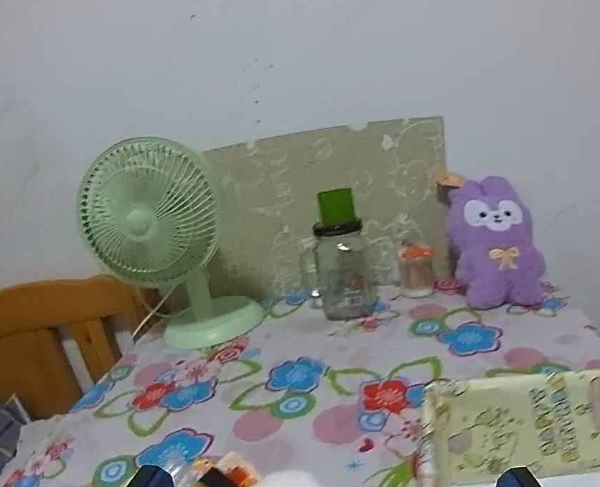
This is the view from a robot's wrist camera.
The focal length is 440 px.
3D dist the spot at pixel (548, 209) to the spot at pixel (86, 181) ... 73 centimeters
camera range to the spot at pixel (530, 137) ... 66 centimeters
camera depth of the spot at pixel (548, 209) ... 68 centimeters
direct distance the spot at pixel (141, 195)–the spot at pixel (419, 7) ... 52 centimeters
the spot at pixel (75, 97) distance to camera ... 77 centimeters
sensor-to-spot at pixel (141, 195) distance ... 55 centimeters
